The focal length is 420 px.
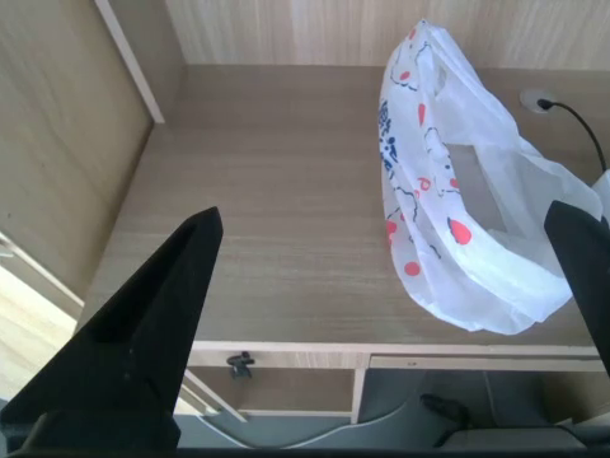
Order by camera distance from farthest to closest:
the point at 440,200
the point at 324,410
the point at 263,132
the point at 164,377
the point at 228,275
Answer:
the point at 324,410 > the point at 263,132 > the point at 228,275 > the point at 440,200 > the point at 164,377

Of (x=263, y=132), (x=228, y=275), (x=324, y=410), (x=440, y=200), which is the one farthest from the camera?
(x=324, y=410)

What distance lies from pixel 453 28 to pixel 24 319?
634 mm

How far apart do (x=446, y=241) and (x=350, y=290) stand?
0.109 m

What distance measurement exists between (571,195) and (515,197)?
0.191ft

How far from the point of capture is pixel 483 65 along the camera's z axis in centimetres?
60.8

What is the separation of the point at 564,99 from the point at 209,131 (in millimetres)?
489

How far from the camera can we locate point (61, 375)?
7.5cm

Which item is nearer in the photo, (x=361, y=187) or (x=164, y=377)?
(x=164, y=377)

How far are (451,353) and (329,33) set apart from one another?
1.462 feet

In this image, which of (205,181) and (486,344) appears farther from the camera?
(205,181)

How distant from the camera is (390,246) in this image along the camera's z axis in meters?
0.419

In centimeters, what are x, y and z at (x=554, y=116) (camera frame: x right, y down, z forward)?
(33.7, -15.2, 55.0)

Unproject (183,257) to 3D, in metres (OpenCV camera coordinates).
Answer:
(-0.029, 0.007, 0.103)

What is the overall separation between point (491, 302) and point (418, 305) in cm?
7.0

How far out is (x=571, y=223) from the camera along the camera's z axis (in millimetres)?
106

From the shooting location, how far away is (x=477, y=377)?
96.8 cm

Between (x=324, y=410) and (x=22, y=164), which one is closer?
(x=22, y=164)

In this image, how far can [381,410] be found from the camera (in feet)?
3.097

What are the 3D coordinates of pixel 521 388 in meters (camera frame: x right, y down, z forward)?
(0.503, 0.372, 0.943)

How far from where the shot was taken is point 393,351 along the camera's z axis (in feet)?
1.303

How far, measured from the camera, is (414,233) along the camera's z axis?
397mm

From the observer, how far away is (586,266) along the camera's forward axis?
0.099 m
